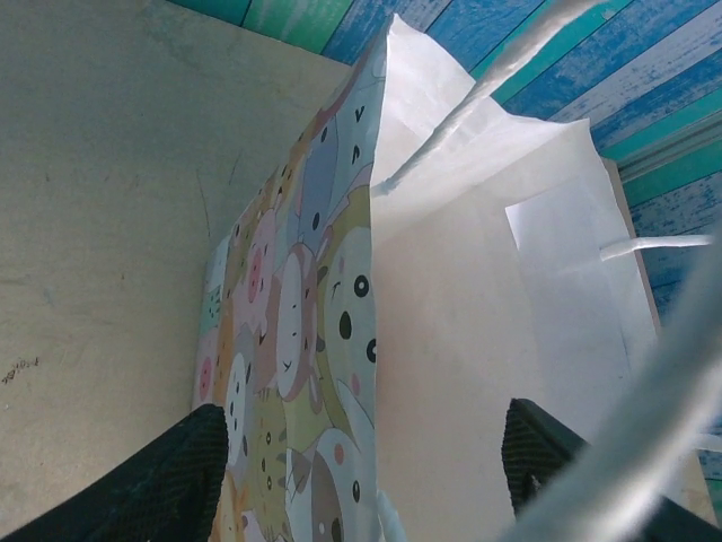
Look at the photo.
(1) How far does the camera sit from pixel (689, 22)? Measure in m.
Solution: about 0.531 m
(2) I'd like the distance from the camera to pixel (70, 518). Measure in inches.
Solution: about 2.1 in
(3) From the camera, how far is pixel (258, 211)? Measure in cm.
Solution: about 23.8 cm
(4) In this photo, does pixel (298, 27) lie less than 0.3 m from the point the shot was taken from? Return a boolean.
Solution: false
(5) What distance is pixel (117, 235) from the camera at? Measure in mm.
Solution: about 329 mm
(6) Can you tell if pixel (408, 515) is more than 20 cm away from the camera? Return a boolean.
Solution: true
